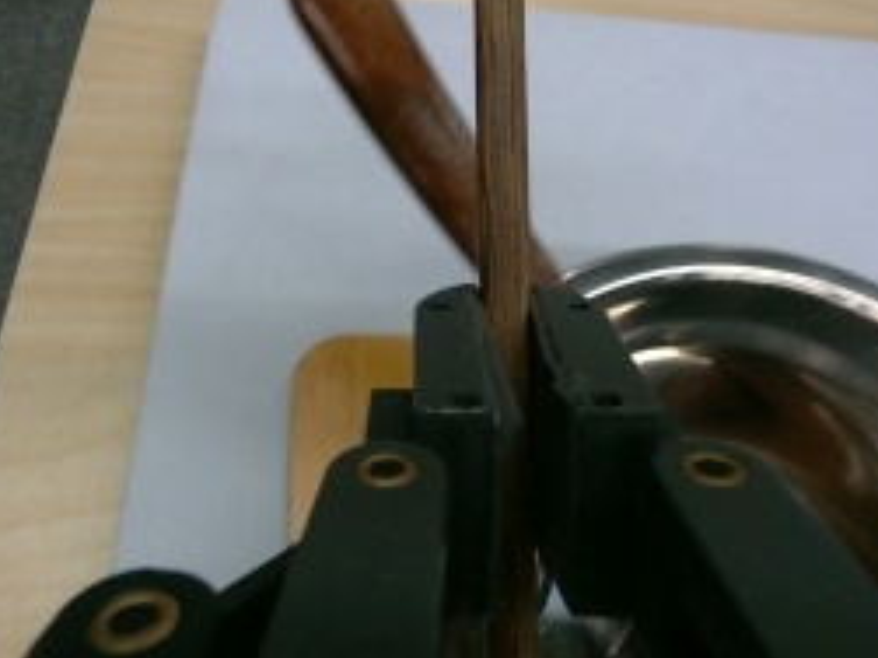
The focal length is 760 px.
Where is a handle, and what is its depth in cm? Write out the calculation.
Position in the image: (344, 5)
Edge pixels: (371, 124), (441, 84)
Span in the image = √((441 - 371)² + (124 - 84)²) = 81 px
True span ≈ 1.2 cm
Distance = focal length × true span / span in the image = 760 × 1.2 / 81 = 11.3 cm
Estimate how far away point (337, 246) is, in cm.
19.8
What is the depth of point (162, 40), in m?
0.255
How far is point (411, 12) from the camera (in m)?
0.247
